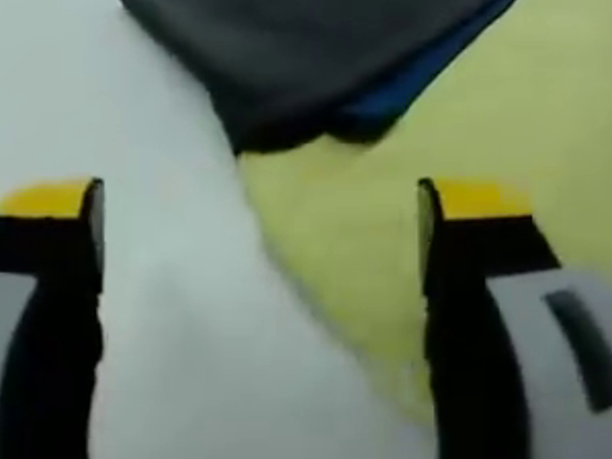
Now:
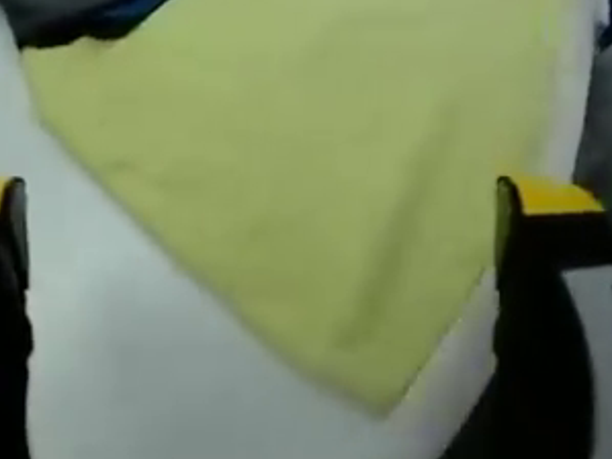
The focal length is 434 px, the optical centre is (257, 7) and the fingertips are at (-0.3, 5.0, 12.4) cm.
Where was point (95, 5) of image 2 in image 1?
[335, 92]
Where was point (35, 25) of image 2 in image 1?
[257, 120]
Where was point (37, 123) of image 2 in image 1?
[264, 256]
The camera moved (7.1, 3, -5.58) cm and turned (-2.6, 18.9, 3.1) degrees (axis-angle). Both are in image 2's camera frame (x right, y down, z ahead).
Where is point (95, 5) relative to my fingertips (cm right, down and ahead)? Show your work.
Match in image 1: (335, 92)
Lens distortion: too large to triangulate
Depth by eye: about 24.6 cm
Right of the camera: about -9.7 cm
Down from the camera: about -0.1 cm
From the fingertips = (right, down, depth) - fingertips = (-9.7, -0.1, 24.6) - (-0.3, 5.0, 12.4) = (-9.4, -5.1, 12.2) cm
Is that point where the fingertips would close? no
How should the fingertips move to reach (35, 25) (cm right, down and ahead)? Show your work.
Match in image 1: (257, 120)
Lens distortion: large, but it mostly cancels out here
With the camera's turn undone = (257, 120) rotated by (2.6, -18.9, -3.1) degrees = (115, 108)
Disparity in y = 108 - 25 = 83 px
Pixels from centre = 108 - 7 = 101 px
Depth = (focal length * move down - pixels from centre * move ahead) / disparity = (434 * 3 - 101 * (-5.58)) / 83 = (1302 - (-563.58)) / 83 = 1865.58 / 83 = 22.5 cm
Right of the camera: about -12.7 cm
Down from the camera: about 1.1 cm
From the fingertips = (right, down, depth) - fingertips = (-12.7, 1.1, 22.5) - (-0.3, 5.0, 12.4) = (-12.4, -3.9, 10.1) cm
Is that point where the fingertips would close? no
